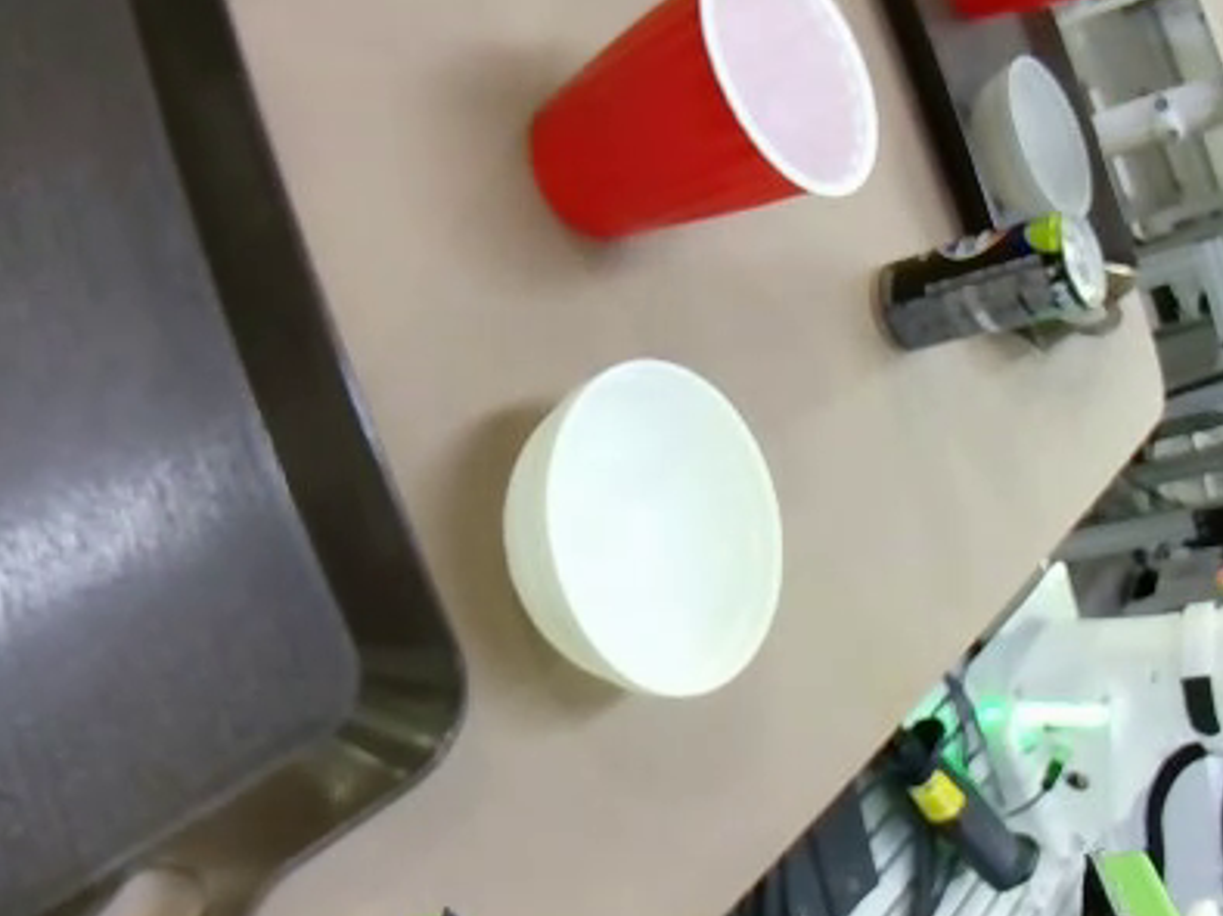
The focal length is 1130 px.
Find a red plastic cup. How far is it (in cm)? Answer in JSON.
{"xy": [727, 100], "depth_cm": 34.0}
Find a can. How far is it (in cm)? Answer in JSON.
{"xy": [1025, 274], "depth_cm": 53.6}
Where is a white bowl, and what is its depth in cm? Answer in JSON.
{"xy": [640, 504], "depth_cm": 37.8}
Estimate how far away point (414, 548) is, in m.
0.310
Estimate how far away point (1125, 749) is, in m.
0.879
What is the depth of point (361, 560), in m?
0.313
